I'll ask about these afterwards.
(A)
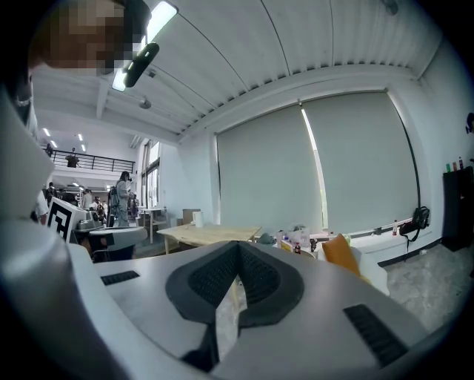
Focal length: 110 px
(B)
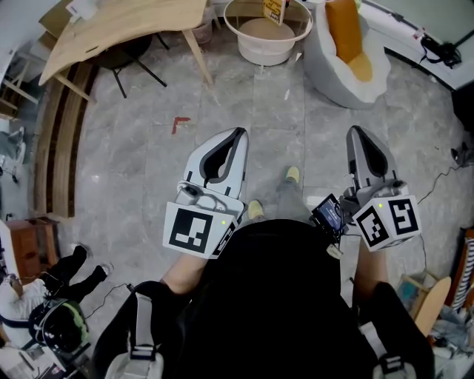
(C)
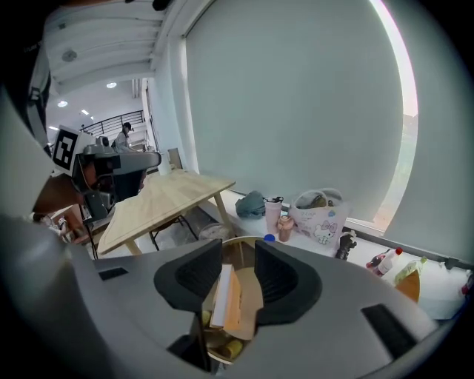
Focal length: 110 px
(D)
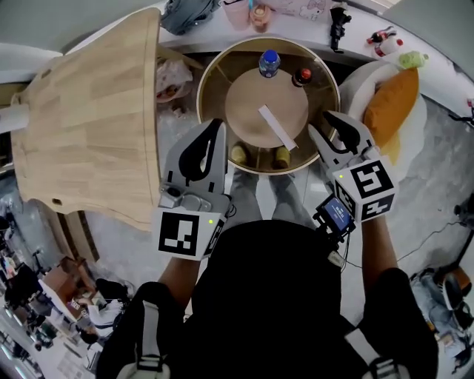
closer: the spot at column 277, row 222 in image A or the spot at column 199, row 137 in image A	the spot at column 277, row 222 in image A
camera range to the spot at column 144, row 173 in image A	5.25m
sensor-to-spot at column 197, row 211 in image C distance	1.79m
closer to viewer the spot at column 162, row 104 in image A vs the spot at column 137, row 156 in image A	the spot at column 162, row 104 in image A
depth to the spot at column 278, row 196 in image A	1.64m
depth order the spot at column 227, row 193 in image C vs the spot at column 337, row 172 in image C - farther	the spot at column 227, row 193 in image C
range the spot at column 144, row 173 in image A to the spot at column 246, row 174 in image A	6.48m
